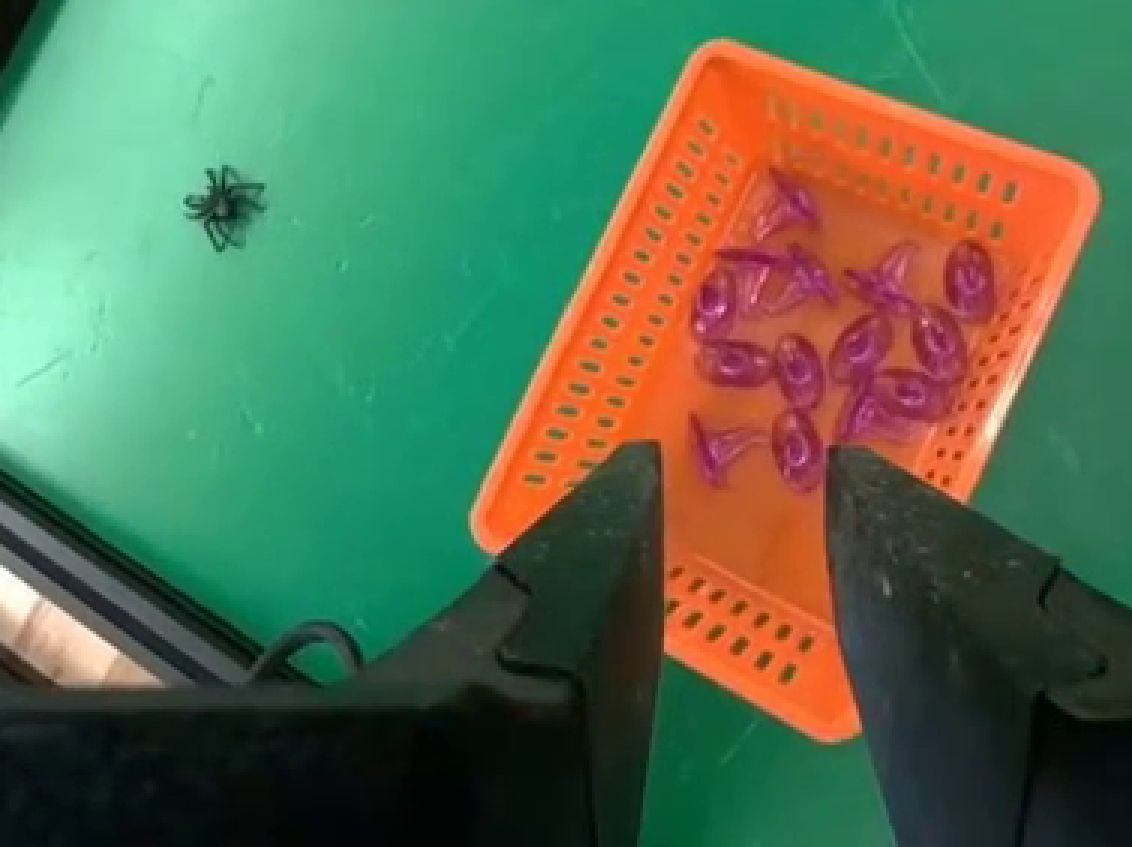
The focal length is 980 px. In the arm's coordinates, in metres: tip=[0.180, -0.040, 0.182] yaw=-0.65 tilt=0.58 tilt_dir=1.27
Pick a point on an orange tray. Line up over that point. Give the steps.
Orange tray: pixel (593, 370)
Where the gripper would land: (832, 498)
Error right in the image ≈ -0.064 m
Error up in the image ≈ 0.036 m
Image right, in the arm's axes = (cos(yaw), sin(yaw)) = (cos(-0.65), sin(-0.65)) = (0.796, -0.605)
Image up, in the arm's axes = (-sin(yaw), cos(yaw)) = (0.605, 0.796)
Move = error right × image right + error up × image up = -0.064 × (0.796, -0.605) + 0.036 × (0.605, 0.796) = (-0.029, 0.067) m
Target = tip + move = (0.180, -0.040) + (-0.029, 0.067) = (0.151, 0.027) m
Distance to move = √((-0.029)² + 0.067²) = 0.073 m
Lined up already (within 0.02 m)? 0.073 ≥ 0.02, so no
